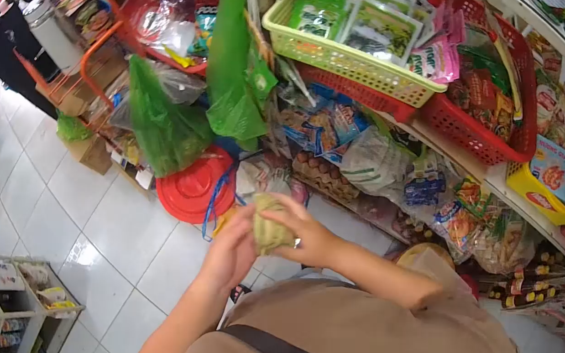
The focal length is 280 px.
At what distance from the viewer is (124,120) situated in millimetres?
722

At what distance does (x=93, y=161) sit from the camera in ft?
4.32

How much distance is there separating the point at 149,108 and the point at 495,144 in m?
0.87

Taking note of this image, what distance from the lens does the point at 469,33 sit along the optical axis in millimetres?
491

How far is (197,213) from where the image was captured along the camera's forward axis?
1097mm

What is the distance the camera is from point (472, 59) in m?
0.49

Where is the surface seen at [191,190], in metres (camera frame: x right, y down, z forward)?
(-0.366, 0.060, 1.097)

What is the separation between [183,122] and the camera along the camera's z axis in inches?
33.44

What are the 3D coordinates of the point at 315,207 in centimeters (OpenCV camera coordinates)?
(18.1, 17.1, 152.5)

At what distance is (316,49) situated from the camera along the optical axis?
0.42 meters

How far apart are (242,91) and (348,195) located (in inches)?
29.57

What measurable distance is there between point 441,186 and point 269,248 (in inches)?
25.17

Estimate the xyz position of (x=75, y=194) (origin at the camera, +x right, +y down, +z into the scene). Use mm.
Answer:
(-1319, 154, 1439)

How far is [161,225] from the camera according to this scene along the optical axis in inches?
56.47

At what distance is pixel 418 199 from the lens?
2.633ft

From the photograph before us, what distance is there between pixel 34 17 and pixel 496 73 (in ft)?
3.53

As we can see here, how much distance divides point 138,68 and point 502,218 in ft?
4.33
